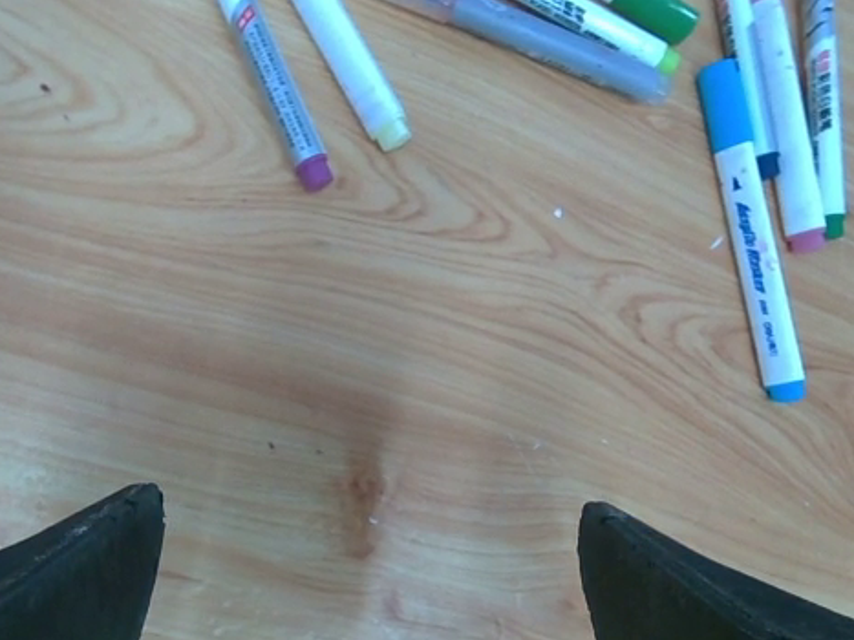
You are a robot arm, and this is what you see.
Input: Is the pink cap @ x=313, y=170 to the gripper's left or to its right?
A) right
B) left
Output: B) left
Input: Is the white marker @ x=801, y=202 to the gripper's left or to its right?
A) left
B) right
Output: B) right
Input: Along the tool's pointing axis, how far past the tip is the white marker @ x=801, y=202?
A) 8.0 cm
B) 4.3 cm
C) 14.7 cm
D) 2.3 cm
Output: C) 14.7 cm
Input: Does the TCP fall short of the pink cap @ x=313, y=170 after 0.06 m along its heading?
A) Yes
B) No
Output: A) Yes
